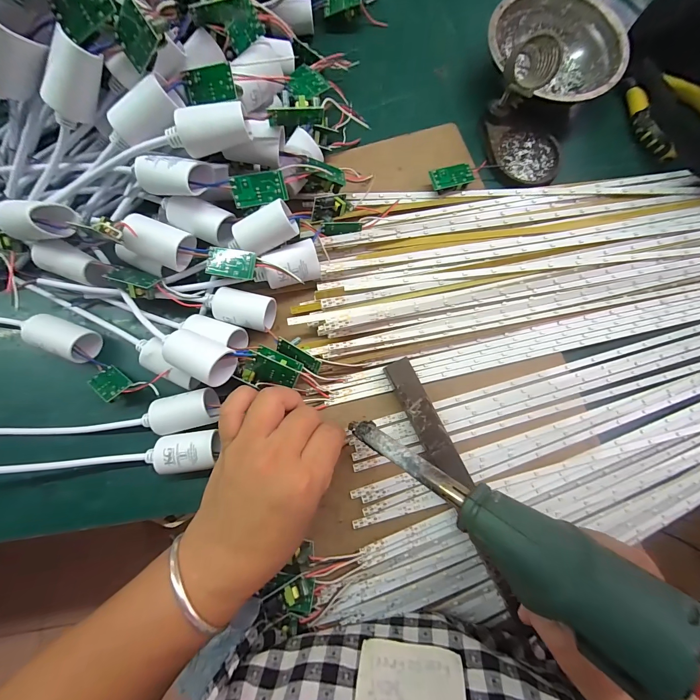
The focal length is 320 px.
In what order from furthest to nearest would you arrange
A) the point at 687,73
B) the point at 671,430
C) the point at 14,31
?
1. the point at 687,73
2. the point at 671,430
3. the point at 14,31

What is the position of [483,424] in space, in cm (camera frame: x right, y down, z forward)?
(11.1, 6.2, 26.5)

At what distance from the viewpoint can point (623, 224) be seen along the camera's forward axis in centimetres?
28.7

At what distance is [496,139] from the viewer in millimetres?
307

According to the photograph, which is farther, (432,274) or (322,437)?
(432,274)

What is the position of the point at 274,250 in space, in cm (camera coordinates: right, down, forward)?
(-5.9, -7.8, 25.0)

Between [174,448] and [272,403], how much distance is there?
0.089 m

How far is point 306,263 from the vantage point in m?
0.253

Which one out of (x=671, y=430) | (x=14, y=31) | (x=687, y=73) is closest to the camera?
(x=14, y=31)

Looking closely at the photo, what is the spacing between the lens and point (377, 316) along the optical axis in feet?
0.825

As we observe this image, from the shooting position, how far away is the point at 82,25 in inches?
7.28

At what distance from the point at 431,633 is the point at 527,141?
1.369 feet

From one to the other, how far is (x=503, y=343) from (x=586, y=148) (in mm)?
242

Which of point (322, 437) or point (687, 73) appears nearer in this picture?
point (322, 437)

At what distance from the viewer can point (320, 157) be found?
0.269 meters

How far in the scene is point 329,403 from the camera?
0.261 m

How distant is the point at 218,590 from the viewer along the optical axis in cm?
17.9

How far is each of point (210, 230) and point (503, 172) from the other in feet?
0.895

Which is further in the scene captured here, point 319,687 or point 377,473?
point 377,473

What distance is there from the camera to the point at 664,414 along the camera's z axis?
0.271 m

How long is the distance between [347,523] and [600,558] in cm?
16.6

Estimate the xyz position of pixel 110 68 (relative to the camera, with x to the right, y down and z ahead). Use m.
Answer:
(-0.150, -0.177, 0.200)

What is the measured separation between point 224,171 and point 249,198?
0.126ft
